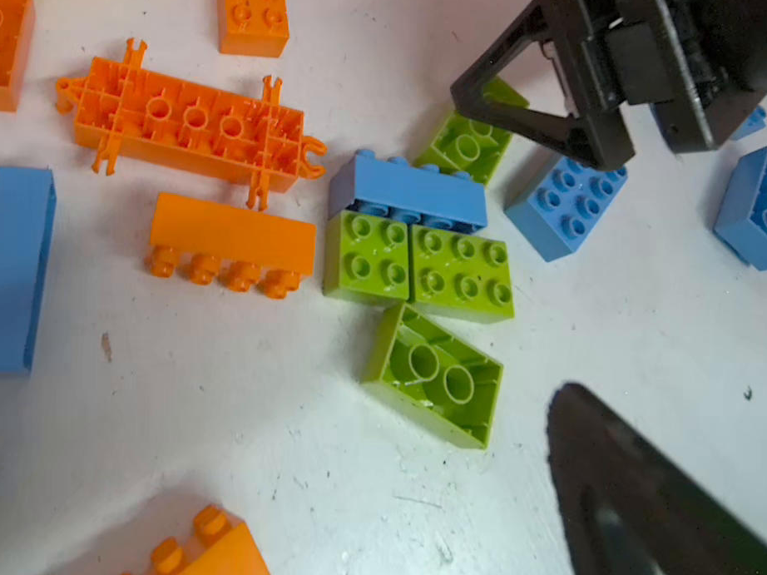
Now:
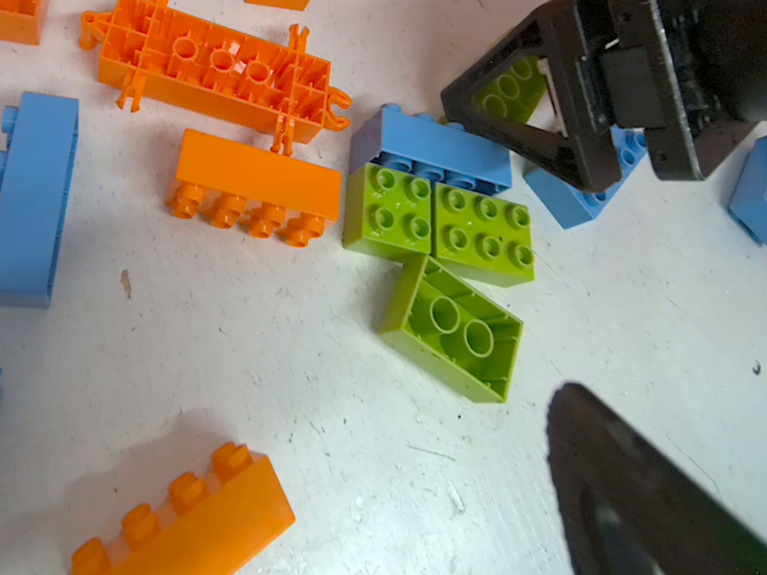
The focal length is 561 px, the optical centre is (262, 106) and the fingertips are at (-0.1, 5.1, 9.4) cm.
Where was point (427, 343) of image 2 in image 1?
[406, 393]
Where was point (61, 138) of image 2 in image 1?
[35, 209]
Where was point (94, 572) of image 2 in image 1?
out of view
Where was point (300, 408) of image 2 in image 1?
[283, 463]
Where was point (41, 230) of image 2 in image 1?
[17, 303]
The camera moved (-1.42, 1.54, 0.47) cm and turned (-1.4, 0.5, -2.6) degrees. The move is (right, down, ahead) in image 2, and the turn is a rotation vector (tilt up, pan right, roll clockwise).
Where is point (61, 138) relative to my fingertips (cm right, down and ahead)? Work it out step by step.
Same point in image 1: (35, 209)
Lens distortion: small, but non-square pixels can throw off triangulation
Depth ≈ 19.4 cm
Right of the camera = (x - centre x) × depth / focal length = (61 - 262) × 19.4 / 561 = -7.0 cm
Down from the camera = (y - centre y) × depth / focal length = (138 - 106) × 19.4 / 561 = 1.1 cm
Offset = (right, down, depth) - fingertips = (-7.0, 1.1, 19.4) - (-0.1, 5.1, 9.4) = (-6.9, -4.0, 10.0) cm
Between the fingers? no
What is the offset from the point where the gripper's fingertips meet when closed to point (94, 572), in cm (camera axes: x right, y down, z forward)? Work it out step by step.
Same point in image 1: out of view, so can't triangulate
Depth ≈ 15.3 cm
Right of the camera ≈ -4.6 cm
Down from the camera ≈ 11.9 cm
Offset = (right, down, depth) - fingertips = (-4.6, 11.9, 15.3) - (-0.1, 5.1, 9.4) = (-4.5, 6.8, 5.9) cm
Between the fingers? no
